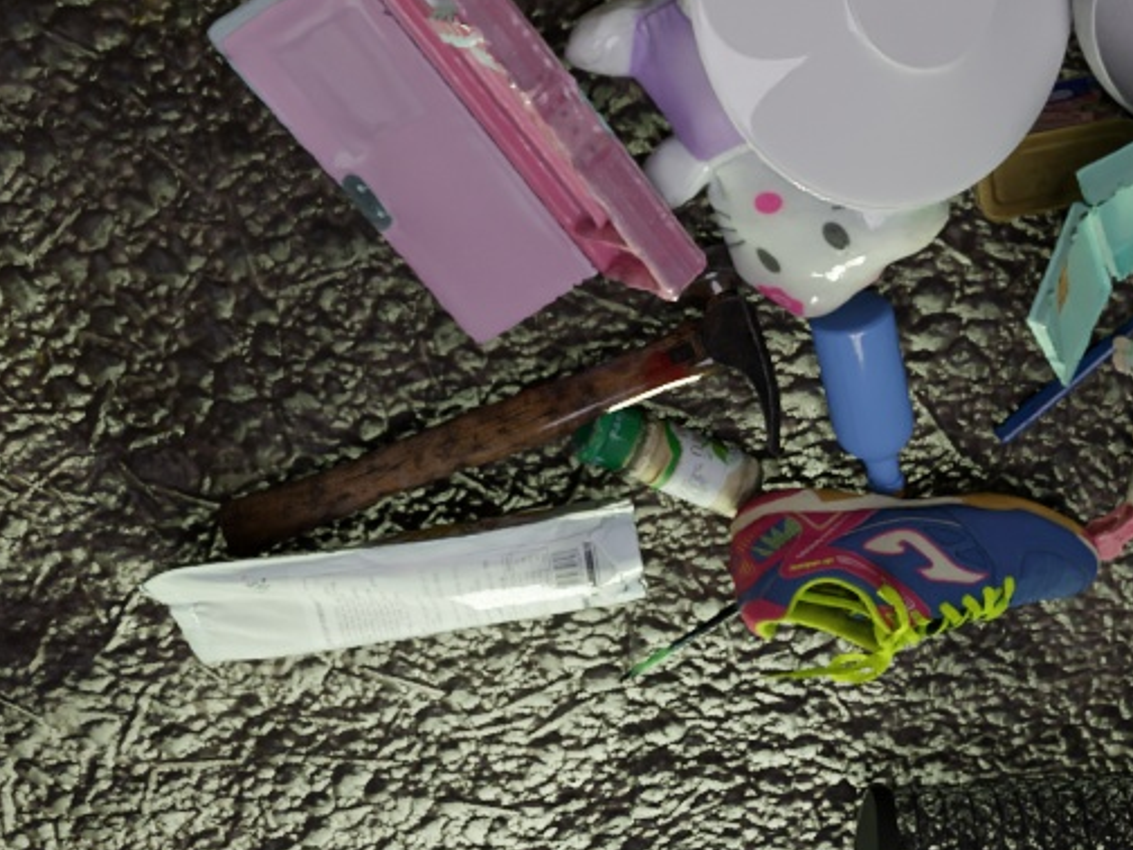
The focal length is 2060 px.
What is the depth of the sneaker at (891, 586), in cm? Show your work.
Edges: (730, 574), (1098, 574)
Physical size parallel to the image plane: about 21.8 cm
Size in pixels = 1098 - 730 = 368 px
Depth = focal length * physical size / size in pixels = 2060 * 21.8 / 368 = 122.0 cm
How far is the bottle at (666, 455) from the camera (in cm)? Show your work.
Edges: (587, 426), (755, 492)
Physical size parallel to the image plane: about 10.4 cm
Size in pixels = sqrt((755 - 587)^2 + (492 - 426)^2) = 180 px
Depth = focal length * physical size / size in pixels = 2060 * 10.4 / 180 = 119.0 cm
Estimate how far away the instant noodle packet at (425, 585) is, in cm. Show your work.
Edges: (174, 620), (640, 552)
Physical size parallel to the image plane: about 27.1 cm
Size in pixels = sqrt((640 - 174)^2 + (620 - 552)^2) = 471 px
Depth = focal length * physical size / size in pixels = 2060 * 27.1 / 471 = 118.5 cm
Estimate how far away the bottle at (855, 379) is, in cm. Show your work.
Edges: (854, 296), (896, 492)
Physical size parallel to the image plane: about 11.6 cm
Size in pixels = sqrt((896 - 854)^2 + (492 - 296)^2) = 200 px
Depth = focal length * physical size / size in pixels = 2060 * 11.6 / 200 = 119.5 cm
